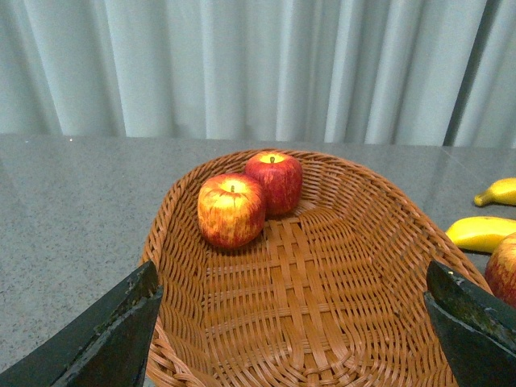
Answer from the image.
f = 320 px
the yellow banana at pixel <476, 233> vs the red apple at pixel <278, 171> closer to fingers: The red apple.
jaw tips to the basket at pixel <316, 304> forward along the tool axis: 0.110 m.
sideways offset of the basket from fingertips: Right by 0.040 m.
gripper-frame up/down to the basket: Down by 0.140 m.
